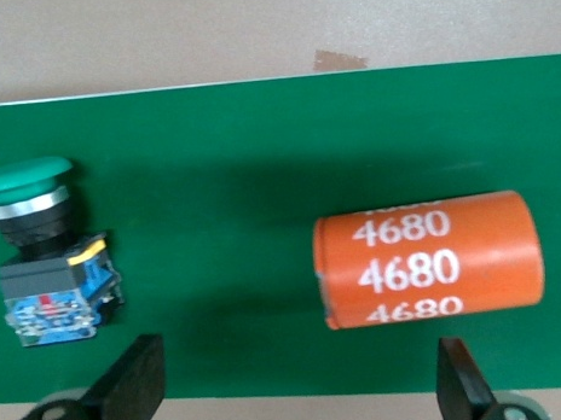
Question: Real-world size check: the green button or the orange cylinder, which is smaller?
Answer: The green button.

Question: Horizontally in the photo, is the path from the green button to the orange cylinder to the right or to the left?
Answer: Right.

Question: To bring the green button over to the orange cylinder, does the robot need to move it down or up in the image?
Answer: Down.

